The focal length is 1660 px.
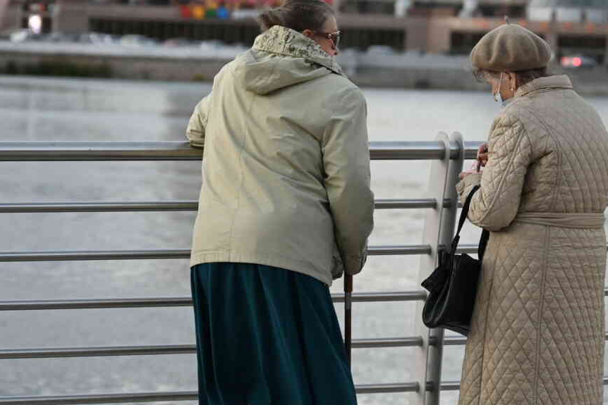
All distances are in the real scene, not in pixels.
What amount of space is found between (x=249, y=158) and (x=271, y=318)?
0.47m

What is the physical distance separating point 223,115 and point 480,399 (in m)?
1.16

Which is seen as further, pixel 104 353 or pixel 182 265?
pixel 182 265

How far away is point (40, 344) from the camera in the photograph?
47.0ft

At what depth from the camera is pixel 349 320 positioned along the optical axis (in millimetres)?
5170

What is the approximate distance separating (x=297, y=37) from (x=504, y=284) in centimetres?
96

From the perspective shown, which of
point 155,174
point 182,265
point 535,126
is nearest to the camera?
point 535,126

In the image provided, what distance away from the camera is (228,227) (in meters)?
4.85

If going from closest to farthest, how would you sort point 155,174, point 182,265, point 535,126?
1. point 535,126
2. point 182,265
3. point 155,174

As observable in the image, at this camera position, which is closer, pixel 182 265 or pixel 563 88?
pixel 563 88

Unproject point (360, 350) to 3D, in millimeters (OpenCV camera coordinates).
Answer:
(516, 1358, 15254)

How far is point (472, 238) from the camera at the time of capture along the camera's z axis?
2455cm

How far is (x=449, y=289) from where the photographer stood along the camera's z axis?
4.95 metres

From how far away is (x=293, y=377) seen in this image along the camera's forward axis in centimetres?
493

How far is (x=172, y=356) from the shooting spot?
14889 millimetres

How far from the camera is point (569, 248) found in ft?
16.0

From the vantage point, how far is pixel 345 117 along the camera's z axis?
189 inches

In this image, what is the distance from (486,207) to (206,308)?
0.88m

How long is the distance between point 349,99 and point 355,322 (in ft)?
36.1

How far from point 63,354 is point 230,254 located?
34.6 inches

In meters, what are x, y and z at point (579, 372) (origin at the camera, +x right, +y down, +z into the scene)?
(0.83, 0.51, 4.99)

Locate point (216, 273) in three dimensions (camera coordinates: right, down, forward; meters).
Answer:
(-0.26, 0.21, 4.89)

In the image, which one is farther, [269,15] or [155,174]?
[155,174]
